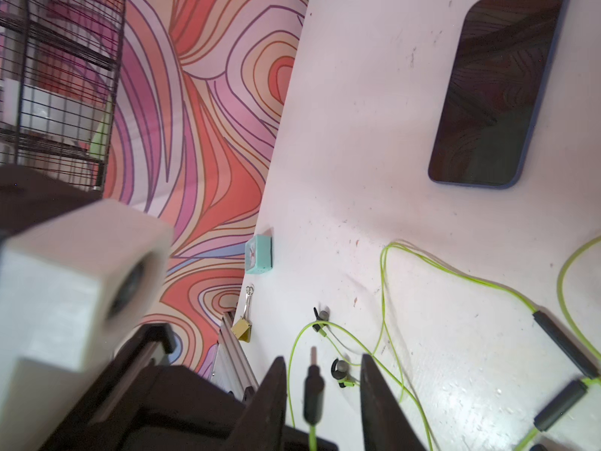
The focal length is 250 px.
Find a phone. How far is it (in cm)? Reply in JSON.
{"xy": [508, 38], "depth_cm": 19.9}
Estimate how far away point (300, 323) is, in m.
0.376
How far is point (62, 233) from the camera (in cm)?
5.8
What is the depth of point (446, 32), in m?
0.251
